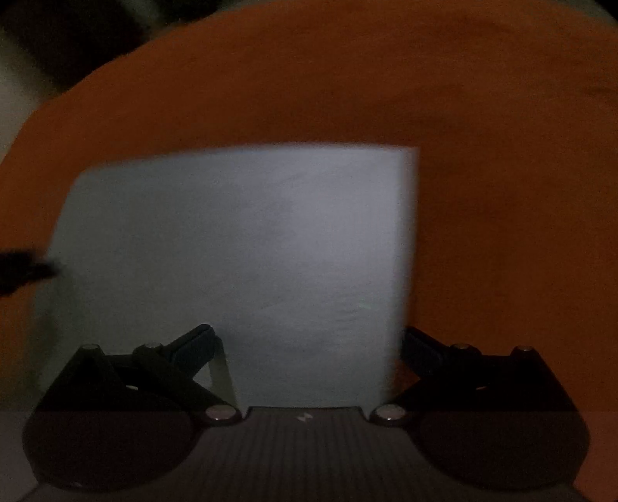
When you look at this photo, can you tell me which of the two, the surface at [344, 52] or the surface at [540, 314], is positioned farther away from the camera that took it?
the surface at [344, 52]

How far does the surface at [115, 96] lie from the point of view of this shot? A rough figure will do.
14 inches

What distance is the surface at [171, 104] from the camera at? A rough figure will do.
11 inches

how far away is the surface at [262, 91] from the camera in this shot
A rough figure will do.
10 inches

Give the 3D distance separating the surface at [540, 314] and the surface at [344, 52]. A rough figure will do.
11 inches

